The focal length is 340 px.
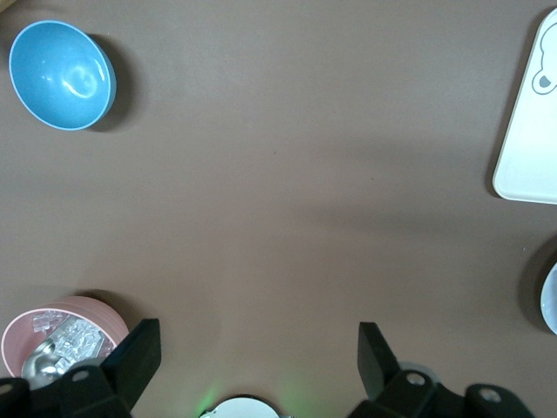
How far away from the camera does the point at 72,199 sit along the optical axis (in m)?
0.553

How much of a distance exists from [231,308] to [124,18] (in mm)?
483

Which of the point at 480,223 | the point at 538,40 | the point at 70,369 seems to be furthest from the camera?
the point at 480,223

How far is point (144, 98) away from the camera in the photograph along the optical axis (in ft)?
1.643

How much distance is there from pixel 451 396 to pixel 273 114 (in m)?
0.451

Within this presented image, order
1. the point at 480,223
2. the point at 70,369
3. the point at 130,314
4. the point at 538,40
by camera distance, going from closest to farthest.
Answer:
the point at 70,369 < the point at 538,40 < the point at 480,223 < the point at 130,314

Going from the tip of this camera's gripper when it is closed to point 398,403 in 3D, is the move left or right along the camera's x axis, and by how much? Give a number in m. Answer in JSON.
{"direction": "right", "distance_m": 0.042}

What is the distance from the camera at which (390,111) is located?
495mm

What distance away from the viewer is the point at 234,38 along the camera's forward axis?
0.472 m

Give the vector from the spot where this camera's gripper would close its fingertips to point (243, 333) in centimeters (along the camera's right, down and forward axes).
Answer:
(-6.0, 16.1, 45.7)

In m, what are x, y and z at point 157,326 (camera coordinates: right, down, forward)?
(-0.055, 0.050, 0.148)

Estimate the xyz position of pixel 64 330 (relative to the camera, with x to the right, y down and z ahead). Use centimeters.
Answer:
(-36.8, 20.0, 56.8)

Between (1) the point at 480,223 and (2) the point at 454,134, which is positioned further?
(1) the point at 480,223

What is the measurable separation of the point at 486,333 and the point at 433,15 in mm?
536

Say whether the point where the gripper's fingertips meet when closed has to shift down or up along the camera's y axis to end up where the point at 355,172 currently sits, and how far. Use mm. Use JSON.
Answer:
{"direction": "up", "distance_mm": 124}

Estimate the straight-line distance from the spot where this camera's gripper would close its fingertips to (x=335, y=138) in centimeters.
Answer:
39.7

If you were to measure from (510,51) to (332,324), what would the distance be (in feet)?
1.650

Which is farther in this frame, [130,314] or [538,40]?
[130,314]

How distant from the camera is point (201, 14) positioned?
0.464 meters

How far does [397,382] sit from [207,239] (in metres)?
0.489

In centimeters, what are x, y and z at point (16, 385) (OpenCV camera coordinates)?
(-7.8, 5.1, 9.9)

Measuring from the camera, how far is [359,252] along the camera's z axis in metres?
0.565

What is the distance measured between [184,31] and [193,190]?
0.753ft

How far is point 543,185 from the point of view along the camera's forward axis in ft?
1.695

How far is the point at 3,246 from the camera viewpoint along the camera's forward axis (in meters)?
0.583

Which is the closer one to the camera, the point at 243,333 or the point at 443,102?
the point at 443,102

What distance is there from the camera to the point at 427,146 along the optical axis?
1.667 feet
